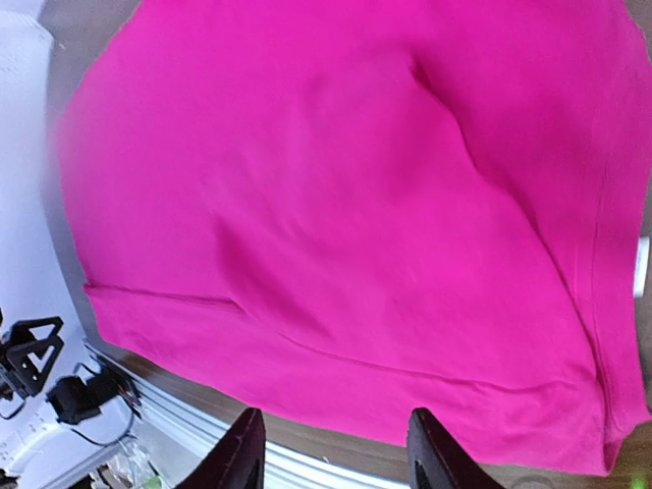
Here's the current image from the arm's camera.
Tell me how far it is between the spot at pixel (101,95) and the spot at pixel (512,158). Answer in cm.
37.3

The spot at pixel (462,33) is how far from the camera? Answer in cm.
11.5

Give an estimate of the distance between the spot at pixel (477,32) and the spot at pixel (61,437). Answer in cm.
102.9

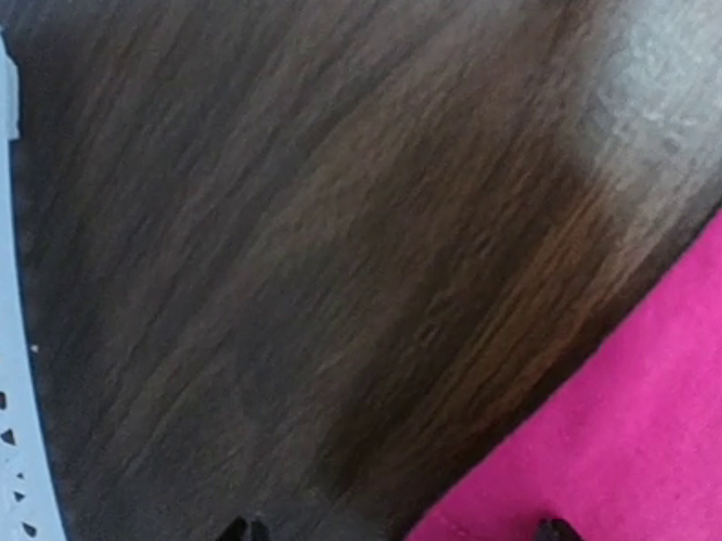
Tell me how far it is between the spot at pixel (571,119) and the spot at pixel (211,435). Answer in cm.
8.8

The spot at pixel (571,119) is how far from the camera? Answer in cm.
8.4

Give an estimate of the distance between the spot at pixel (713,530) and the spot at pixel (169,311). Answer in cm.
10.6

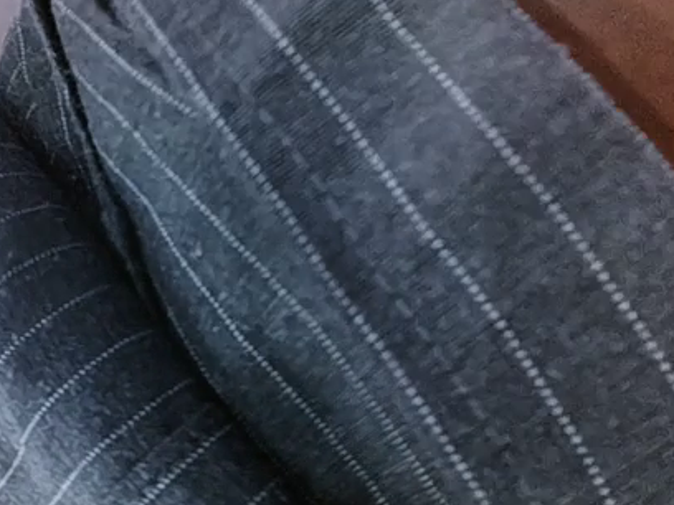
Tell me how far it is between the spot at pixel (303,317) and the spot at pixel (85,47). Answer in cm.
6.8

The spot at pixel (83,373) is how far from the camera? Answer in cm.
8.9

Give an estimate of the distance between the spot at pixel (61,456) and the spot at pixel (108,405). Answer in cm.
1.4

